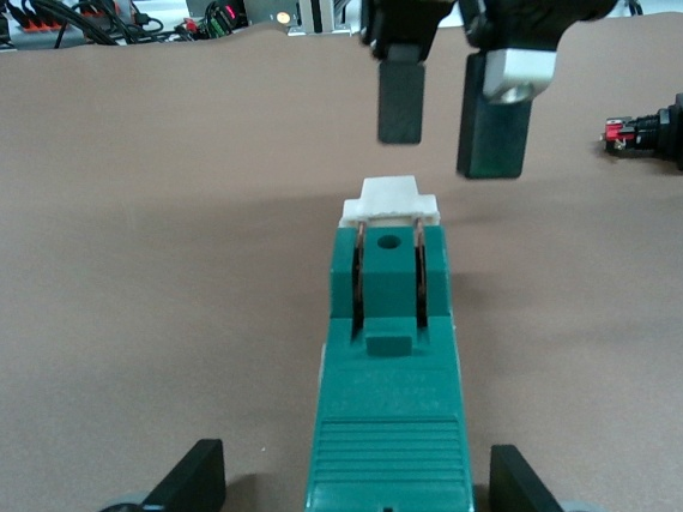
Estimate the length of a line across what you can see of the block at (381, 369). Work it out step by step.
True span ~ 4.3 cm
Edge pixels: (319, 373), (459, 365)
Apparent span = sqrt((459 - 319)**2 + (373 - 365)**2) = 140 px
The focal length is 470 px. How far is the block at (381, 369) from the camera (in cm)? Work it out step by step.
Depth = focal length * true span / apparent span = 470 * 4.3 / 140 = 14.4 cm
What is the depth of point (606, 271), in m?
0.223
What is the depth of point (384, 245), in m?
0.171
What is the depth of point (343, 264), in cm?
15.8
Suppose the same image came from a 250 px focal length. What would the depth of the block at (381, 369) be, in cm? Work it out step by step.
Depth = focal length * true span / apparent span = 250 * 4.3 / 140 = 7.7 cm
